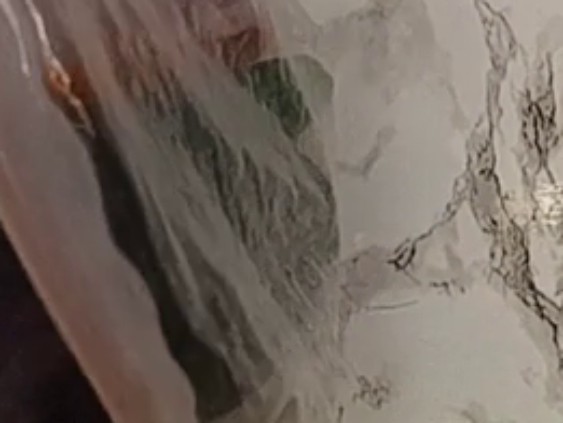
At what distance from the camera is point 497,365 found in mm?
284

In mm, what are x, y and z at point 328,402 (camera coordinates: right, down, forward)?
(20, 84, 315)

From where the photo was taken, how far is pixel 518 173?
0.917 feet

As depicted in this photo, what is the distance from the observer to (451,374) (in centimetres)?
29.2

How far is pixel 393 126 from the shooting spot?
0.301 meters

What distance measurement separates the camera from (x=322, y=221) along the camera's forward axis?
0.311 meters

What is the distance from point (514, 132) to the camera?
11.02 inches

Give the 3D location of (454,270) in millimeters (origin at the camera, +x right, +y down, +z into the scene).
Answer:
(70, 25, 292)

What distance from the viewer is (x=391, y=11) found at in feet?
0.985

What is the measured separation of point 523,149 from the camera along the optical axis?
27.9 centimetres

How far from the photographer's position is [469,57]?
0.940 feet

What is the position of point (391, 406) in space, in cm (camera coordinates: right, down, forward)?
(4.6, 8.4, 30.4)
